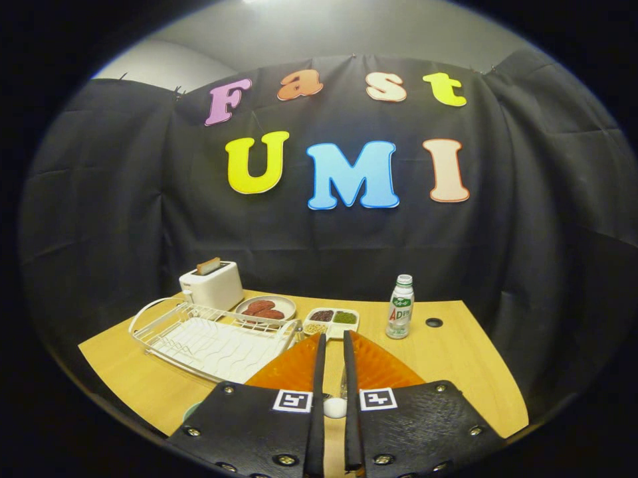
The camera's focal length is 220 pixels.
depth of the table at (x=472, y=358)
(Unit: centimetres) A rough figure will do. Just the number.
34
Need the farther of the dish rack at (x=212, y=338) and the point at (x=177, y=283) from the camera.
point at (x=177, y=283)
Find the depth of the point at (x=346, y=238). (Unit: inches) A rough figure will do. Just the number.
33
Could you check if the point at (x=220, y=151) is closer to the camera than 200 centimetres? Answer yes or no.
Yes
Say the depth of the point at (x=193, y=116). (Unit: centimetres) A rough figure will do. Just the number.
86
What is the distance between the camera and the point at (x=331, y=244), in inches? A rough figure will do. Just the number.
33
